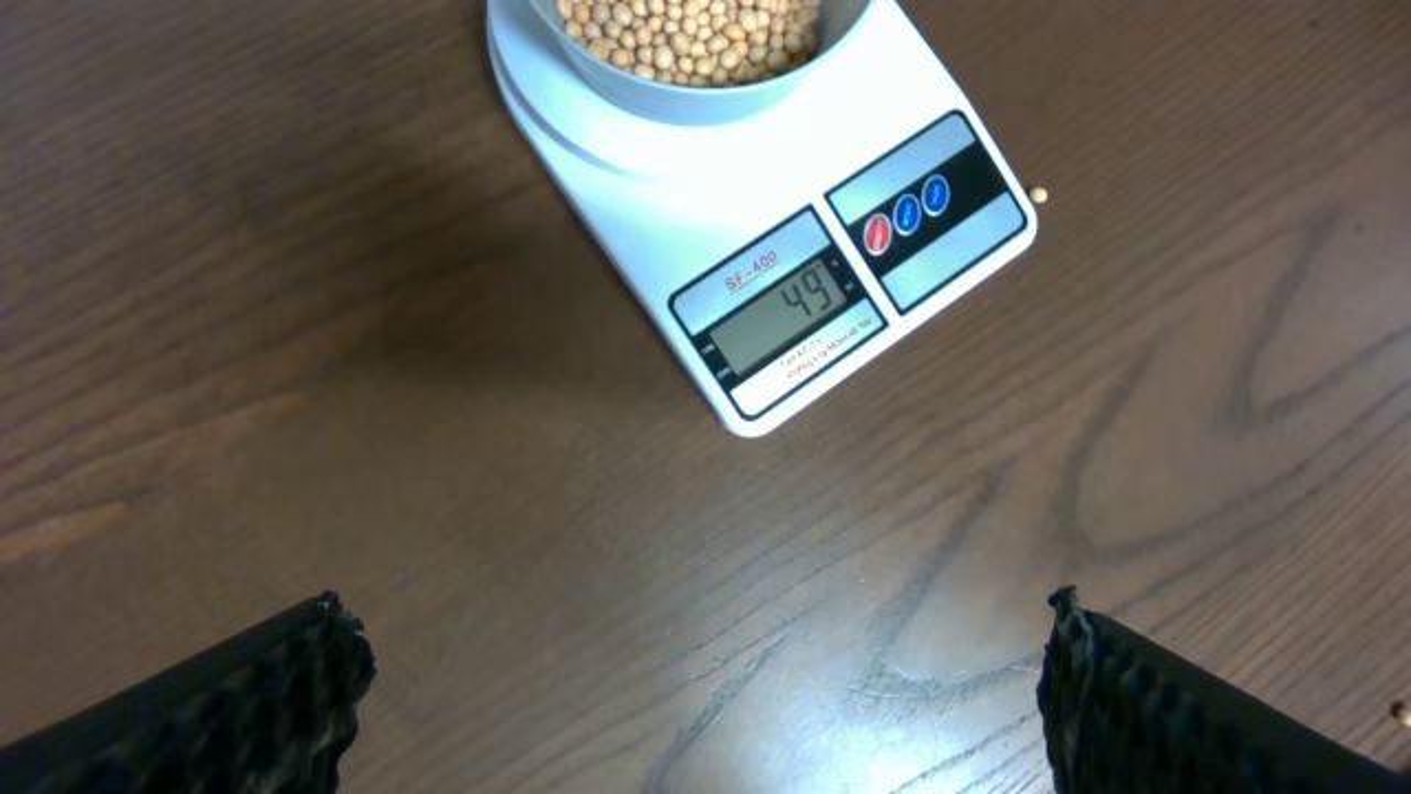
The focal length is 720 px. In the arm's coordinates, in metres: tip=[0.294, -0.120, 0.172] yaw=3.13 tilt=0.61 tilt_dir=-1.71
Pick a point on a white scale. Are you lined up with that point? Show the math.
White scale: pixel (801, 223)
Going straight down, the gripper lands at: (668, 558)
Gap right in the image ≈ 0.048 m
Gap up in the image ≈ 0.126 m
Image right, in the arm's axes = (cos(yaw), sin(yaw)) = (cos(3.13), sin(3.13)) = (-1.000, 0.012)
Image up, in the arm's axes = (-sin(yaw), cos(yaw)) = (-0.012, -1.000)
Move = gap right * image right + gap up * image up = 0.048 * (-1.000, 0.012) + 0.126 * (-0.012, -1.000) = (-0.050, -0.125) m
New position = tip + move = (0.294, -0.120) + (-0.050, -0.125) = (0.244, -0.245) m
Length of the move = sqrt((-0.050)^2 + (-0.125)^2) = 0.135 m
Lined up (within 0.02 m)? 0.135 >= 0.02, so no
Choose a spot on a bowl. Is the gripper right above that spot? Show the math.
Bowl: pixel (688, 106)
Going straight down, the gripper lands at: (668, 558)
Gap right in the image ≈ 0.002 m
Gap up in the image ≈ 0.139 m
Image right, in the arm's axes = (cos(yaw), sin(yaw)) = (cos(3.13), sin(3.13)) = (-1.000, 0.012)
Image up, in the arm's axes = (-sin(yaw), cos(yaw)) = (-0.012, -1.000)
Move = gap right * image right + gap up * image up = 0.002 * (-1.000, 0.012) + 0.139 * (-0.012, -1.000) = (-0.004, -0.139) m
New position = tip + move = (0.294, -0.120) + (-0.004, -0.139) = (0.290, -0.259) m
Length of the move = sqrt((-0.004)^2 + (-0.139)^2) = 0.139 m
Lined up (within 0.02 m)? 0.139 >= 0.02, so no
